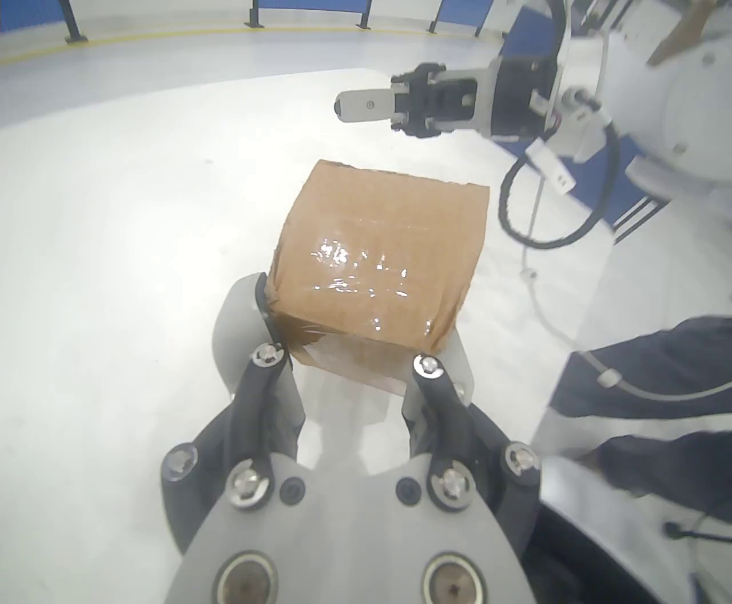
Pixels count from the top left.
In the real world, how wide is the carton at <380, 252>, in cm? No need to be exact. My estimate is 8 centimeters.
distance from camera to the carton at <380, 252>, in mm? Close to 105 millimeters.
